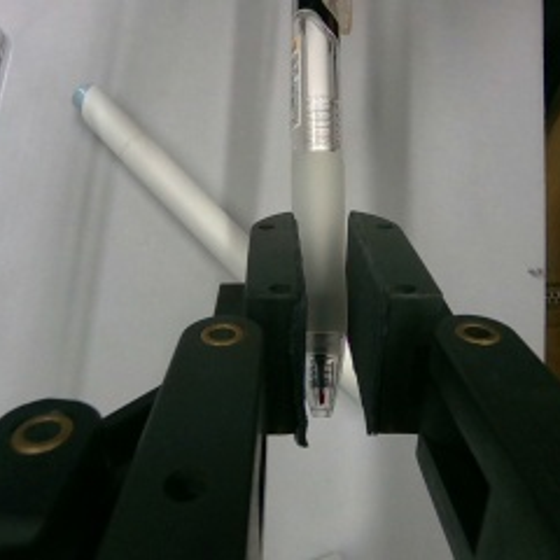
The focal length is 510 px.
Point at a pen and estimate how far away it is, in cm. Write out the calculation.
Location: (316, 122)
Edge pixels: (292, 208), (344, 208)
Span in pixels = 344 − 292 = 52 px
True span ≈ 1.0 cm
Depth = focal length × true span / span in pixels = 510 × 1.0 / 52 = 9.8 cm
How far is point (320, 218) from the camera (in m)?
0.097
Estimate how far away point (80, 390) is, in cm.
16.4
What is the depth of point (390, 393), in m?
0.084
